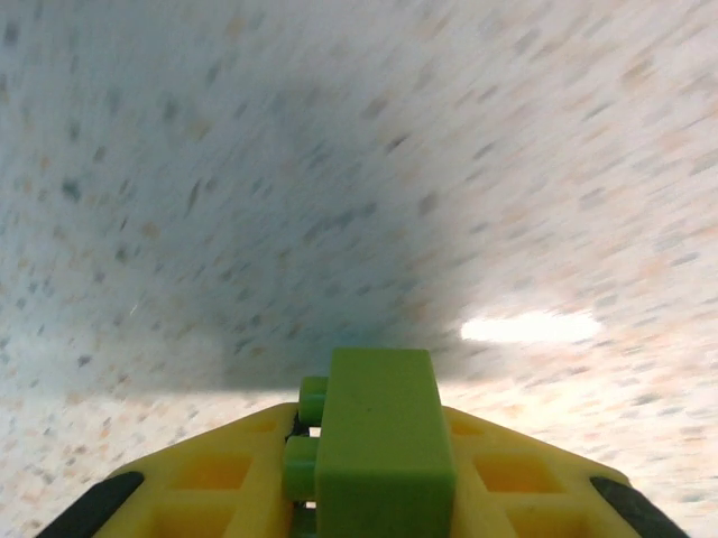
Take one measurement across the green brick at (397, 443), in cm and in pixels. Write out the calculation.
Real size ~ 1.9 cm
Opposite edges: (320, 443), (450, 443)
Size in the image = 450 - 320 = 130 px
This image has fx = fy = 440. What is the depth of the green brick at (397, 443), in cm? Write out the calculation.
Depth = focal length * real size / size in the image = 440 * 1.9 / 130 = 6.4 cm
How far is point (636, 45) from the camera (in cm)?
8.3
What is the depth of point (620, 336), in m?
0.10
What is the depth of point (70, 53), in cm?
8.0
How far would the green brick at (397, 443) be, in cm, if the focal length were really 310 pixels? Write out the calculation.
Depth = focal length * real size / size in the image = 310 * 1.9 / 130 = 4.5 cm
